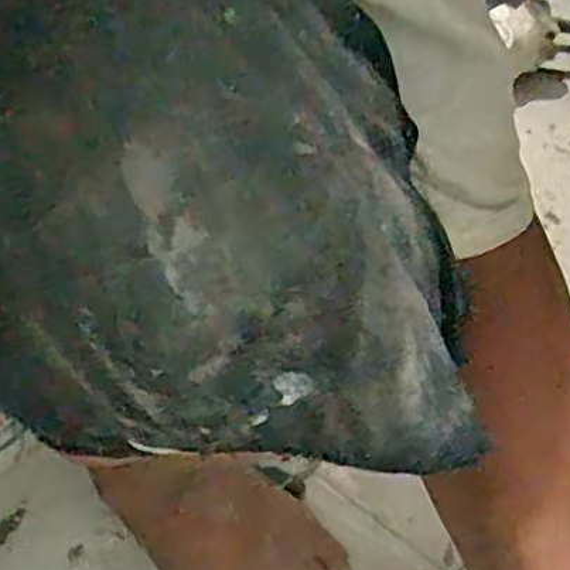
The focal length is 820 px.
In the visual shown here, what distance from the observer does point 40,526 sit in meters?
0.610

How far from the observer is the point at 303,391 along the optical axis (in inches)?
7.56

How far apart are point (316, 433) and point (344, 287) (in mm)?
41

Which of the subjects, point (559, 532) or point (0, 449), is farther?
point (0, 449)

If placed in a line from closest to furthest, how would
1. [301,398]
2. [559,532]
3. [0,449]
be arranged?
[301,398] → [559,532] → [0,449]

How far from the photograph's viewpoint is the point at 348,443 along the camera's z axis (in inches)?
7.57

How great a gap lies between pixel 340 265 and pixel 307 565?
1.366 feet

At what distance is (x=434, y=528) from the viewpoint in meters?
0.567

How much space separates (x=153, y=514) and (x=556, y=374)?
31.6 cm

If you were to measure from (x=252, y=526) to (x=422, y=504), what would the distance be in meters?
0.123

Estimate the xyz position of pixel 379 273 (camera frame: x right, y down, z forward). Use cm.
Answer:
(2.1, -0.2, 17.6)

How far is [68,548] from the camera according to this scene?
60.0 centimetres

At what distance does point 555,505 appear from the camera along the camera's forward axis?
0.320m

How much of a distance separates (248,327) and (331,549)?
41.5 cm

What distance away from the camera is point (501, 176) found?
324mm

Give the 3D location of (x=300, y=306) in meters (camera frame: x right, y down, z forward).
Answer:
(0.004, 0.005, 0.179)

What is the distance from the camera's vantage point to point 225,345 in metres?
0.180

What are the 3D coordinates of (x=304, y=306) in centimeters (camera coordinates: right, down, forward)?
(0.5, 0.5, 17.9)

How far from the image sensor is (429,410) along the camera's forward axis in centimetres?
18.1

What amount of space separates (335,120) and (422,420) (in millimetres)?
69

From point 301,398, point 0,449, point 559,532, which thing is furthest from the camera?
point 0,449
